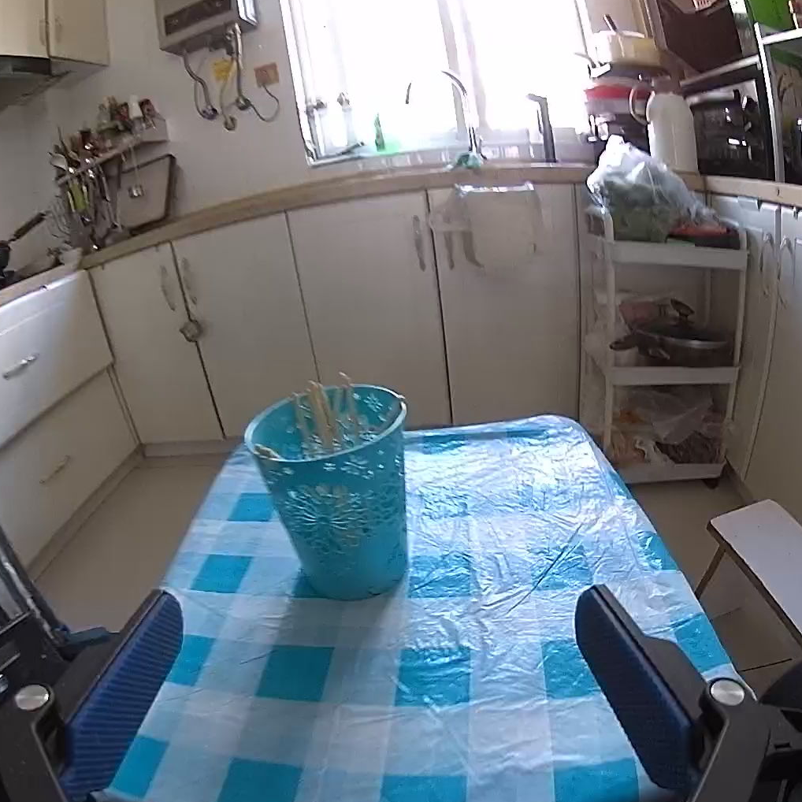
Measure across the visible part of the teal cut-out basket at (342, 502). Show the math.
Real size ≈ 10.5 cm
Edge pixels: (275, 508), (404, 483)
Size in pixels = √((404 - 275)² + (508 - 483)²) = 131 px
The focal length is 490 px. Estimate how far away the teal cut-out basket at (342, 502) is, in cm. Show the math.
Distance from the camera = focal length · real size / size in pixels = 490 · 10.5 / 131 = 39.3 cm
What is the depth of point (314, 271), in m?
1.21
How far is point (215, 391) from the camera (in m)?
1.46
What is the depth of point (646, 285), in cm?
103.2
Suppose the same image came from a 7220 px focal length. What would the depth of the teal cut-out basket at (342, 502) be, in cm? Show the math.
Distance from the camera = focal length · real size / size in pixels = 7220 · 10.5 / 131 = 578.7 cm
